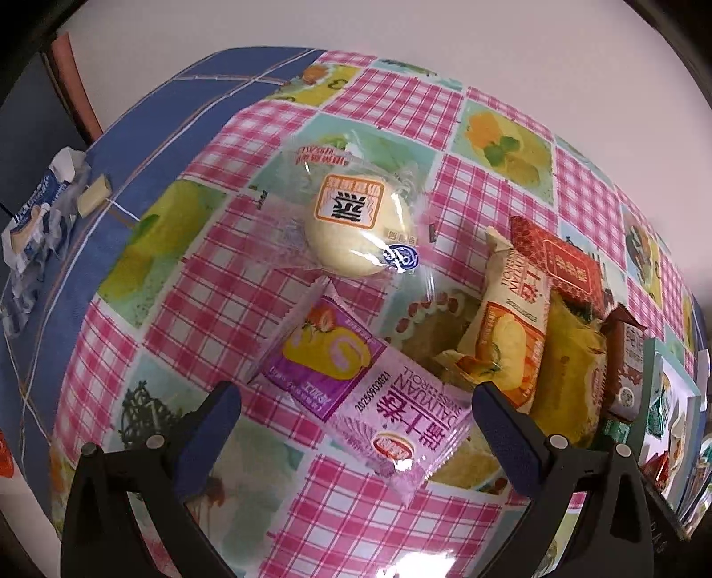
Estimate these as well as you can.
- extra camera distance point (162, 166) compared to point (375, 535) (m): 0.068
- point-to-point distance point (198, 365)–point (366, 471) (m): 0.108
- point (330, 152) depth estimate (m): 0.129
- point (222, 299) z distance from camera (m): 0.146
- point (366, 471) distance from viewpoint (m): 0.124
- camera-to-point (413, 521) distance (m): 0.115
